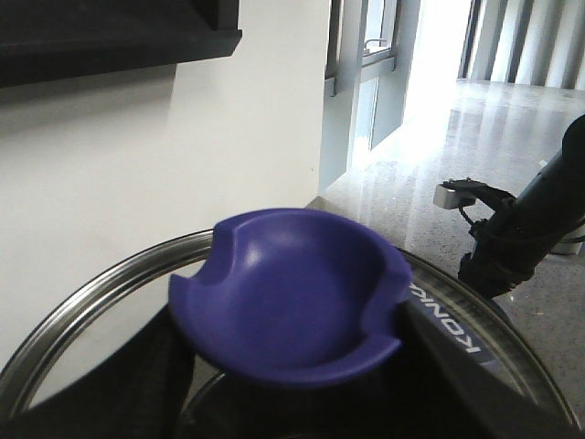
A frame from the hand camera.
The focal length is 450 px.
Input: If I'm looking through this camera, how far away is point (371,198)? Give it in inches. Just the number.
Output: 33.8
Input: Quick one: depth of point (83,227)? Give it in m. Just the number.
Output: 0.389
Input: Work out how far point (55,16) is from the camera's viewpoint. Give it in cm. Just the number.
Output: 27.0
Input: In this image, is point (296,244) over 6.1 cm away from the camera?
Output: Yes
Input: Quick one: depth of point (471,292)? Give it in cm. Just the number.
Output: 18.8
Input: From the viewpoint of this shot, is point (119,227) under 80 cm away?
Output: Yes
